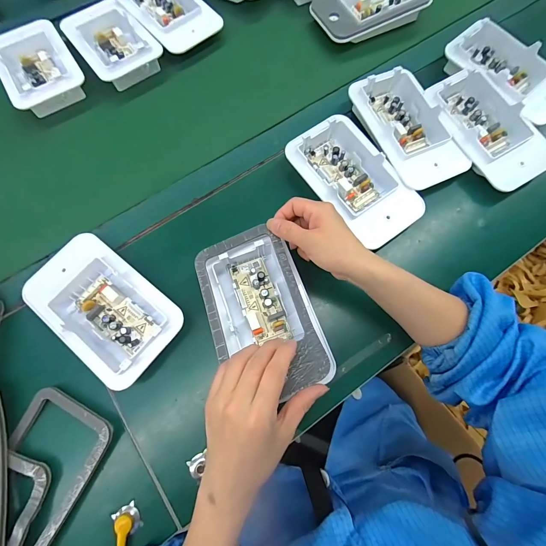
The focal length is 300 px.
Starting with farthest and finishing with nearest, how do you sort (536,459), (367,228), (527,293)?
(527,293)
(367,228)
(536,459)

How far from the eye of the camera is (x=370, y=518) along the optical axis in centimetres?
27.0

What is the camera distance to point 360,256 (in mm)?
284

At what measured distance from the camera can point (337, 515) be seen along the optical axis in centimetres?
28.3

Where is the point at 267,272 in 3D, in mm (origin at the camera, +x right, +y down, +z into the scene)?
(-7, -1, 357)

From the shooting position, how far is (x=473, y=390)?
28.3 cm

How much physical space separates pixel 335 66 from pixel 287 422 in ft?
1.742

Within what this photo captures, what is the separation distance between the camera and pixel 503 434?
9.75 inches

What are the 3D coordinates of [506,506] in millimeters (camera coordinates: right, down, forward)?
(175, 176, 224)

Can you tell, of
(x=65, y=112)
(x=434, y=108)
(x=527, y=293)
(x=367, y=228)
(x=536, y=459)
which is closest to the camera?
(x=536, y=459)

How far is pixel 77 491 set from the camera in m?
0.292

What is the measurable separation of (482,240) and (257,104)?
0.413 m

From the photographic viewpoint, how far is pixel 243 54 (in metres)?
0.501

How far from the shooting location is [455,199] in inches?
15.92

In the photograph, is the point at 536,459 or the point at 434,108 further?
the point at 434,108

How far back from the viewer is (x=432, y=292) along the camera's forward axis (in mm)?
295

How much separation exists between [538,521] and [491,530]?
4.0 centimetres

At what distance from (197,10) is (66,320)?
0.510 meters

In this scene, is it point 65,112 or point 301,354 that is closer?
point 301,354

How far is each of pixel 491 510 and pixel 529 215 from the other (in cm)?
34.3

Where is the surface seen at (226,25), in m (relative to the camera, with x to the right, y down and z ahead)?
(-0.077, -0.412, 0.497)

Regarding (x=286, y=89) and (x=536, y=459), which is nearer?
(x=536, y=459)

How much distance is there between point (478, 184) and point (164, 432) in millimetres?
490
